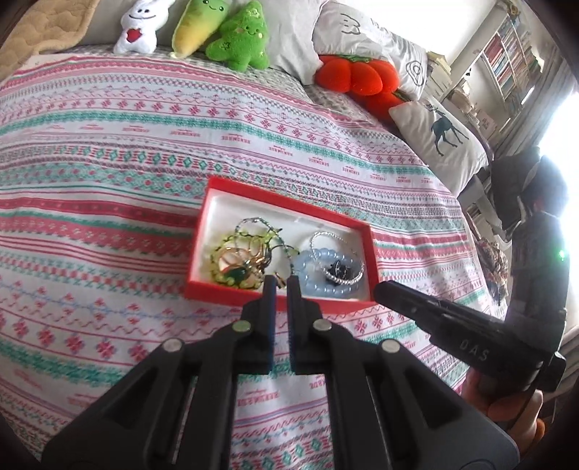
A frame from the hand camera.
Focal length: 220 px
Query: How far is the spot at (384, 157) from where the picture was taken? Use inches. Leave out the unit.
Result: 17.0
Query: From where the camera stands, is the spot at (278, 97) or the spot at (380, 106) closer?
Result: spot at (278, 97)
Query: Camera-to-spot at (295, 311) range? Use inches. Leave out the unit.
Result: 3.6
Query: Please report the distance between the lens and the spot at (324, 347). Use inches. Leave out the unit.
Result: 2.8
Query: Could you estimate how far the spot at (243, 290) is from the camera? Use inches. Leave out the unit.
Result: 5.8
